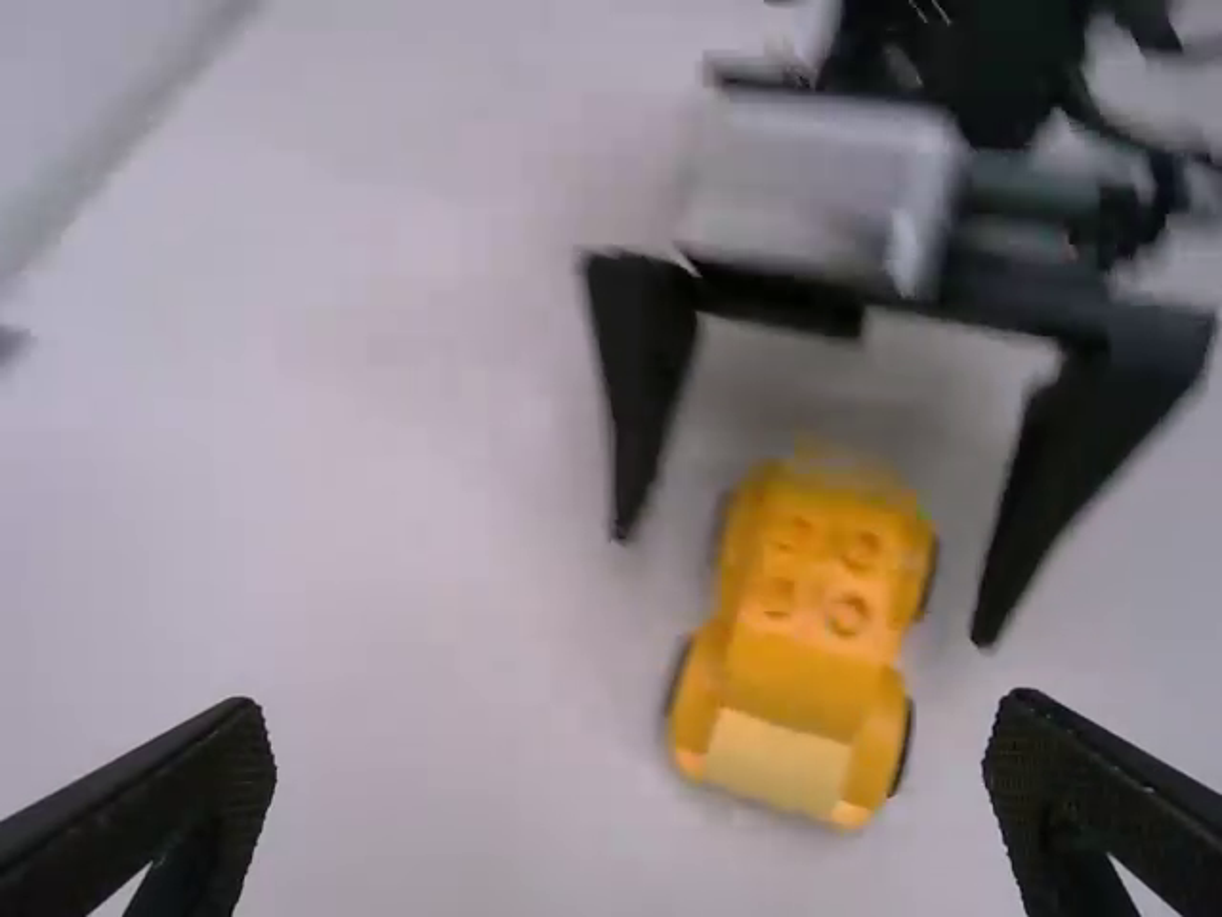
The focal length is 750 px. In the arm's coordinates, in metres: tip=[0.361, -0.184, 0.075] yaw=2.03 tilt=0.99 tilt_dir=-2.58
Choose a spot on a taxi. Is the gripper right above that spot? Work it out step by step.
Taxi: pixel (802, 652)
Going straight down, the gripper lands at: (698, 816)
Gap right in the picture ≈ 0.028 m
Gap up in the picture ≈ 0.030 m
Picture right, in the arm's axes = (cos(yaw), sin(yaw)) = (cos(2.03), sin(2.03)) = (-0.443, 0.896)
Picture up, in the arm's axes = (-sin(yaw), cos(yaw)) = (-0.896, -0.443)
Move = gap right × picture right + gap up × picture up = 0.028 × (-0.443, 0.896) + 0.030 × (-0.896, -0.443) = (-0.039, 0.012) m
New position = tip + move = (0.361, -0.184) + (-0.039, 0.012) = (0.322, -0.172) m
Distance to move = √((-0.039)² + 0.012²) = 0.041 m
Lined up (within 0.02 m)? 0.041 ≥ 0.02, so no
